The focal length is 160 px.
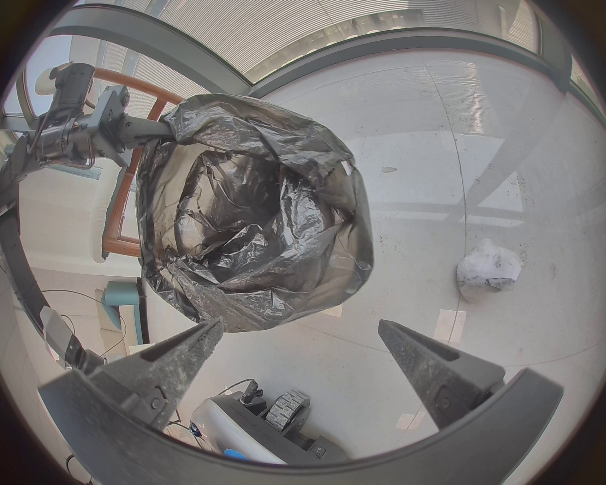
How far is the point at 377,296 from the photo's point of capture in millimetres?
315

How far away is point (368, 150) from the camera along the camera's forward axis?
14.01 inches

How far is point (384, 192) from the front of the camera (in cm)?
32.9

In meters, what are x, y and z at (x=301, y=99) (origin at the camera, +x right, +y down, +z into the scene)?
(-0.007, -0.555, 0.502)

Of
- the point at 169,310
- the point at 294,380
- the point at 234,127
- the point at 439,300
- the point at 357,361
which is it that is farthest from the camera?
the point at 169,310

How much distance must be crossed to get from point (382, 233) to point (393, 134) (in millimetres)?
251

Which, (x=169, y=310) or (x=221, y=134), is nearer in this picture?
(x=221, y=134)

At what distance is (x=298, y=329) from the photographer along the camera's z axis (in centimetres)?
40.3

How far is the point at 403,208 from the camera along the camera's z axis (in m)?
0.304

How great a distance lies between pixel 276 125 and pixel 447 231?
13.40 inches

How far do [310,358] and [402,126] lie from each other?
634mm

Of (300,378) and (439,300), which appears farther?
(300,378)

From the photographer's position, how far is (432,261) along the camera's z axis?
0.868 feet

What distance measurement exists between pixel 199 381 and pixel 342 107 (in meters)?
1.488

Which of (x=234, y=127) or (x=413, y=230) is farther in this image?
(x=413, y=230)

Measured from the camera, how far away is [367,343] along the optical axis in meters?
0.309

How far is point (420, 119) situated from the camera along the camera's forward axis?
285mm

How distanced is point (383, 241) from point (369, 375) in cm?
30.5

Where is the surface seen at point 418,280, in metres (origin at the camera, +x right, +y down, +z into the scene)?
(0.225, 0.071, 0.275)

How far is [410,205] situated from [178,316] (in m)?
1.308

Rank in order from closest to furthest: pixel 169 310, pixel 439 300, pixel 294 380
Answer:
pixel 439 300 → pixel 294 380 → pixel 169 310

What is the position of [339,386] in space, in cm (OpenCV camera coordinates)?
(9.0, 35.3, 32.1)

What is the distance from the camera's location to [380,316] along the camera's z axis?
0.306 meters
